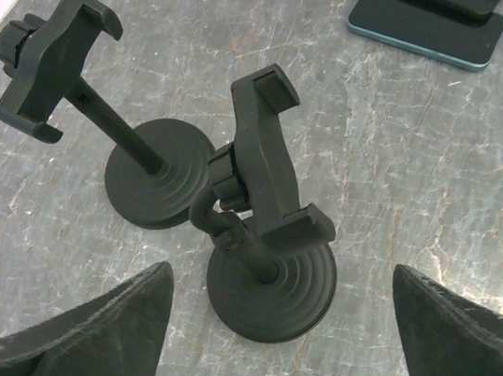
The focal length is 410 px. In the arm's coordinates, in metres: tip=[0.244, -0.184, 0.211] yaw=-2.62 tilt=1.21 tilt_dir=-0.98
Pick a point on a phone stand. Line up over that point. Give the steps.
Phone stand: pixel (156, 170)
Where the gripper would land: (326, 323)
Offset right in the image ≈ -0.150 m
Offset up in the image ≈ 0.140 m
Image right, in the arm's axes = (cos(yaw), sin(yaw)) = (cos(-2.62), sin(-2.62)) = (-0.867, -0.498)
Image up, in the arm's axes = (-sin(yaw), cos(yaw)) = (0.498, -0.867)
Move = offset right × image right + offset up × image up = -0.150 × (-0.867, -0.498) + 0.140 × (0.498, -0.867) = (0.200, -0.047) m
Target = tip + move = (0.244, -0.184) + (0.200, -0.047) = (0.444, -0.231) m
Distance to move = √(0.200² + (-0.047)²) = 0.205 m
Lined up before the move (within 0.02 m)? 0.205 ≥ 0.02, so no
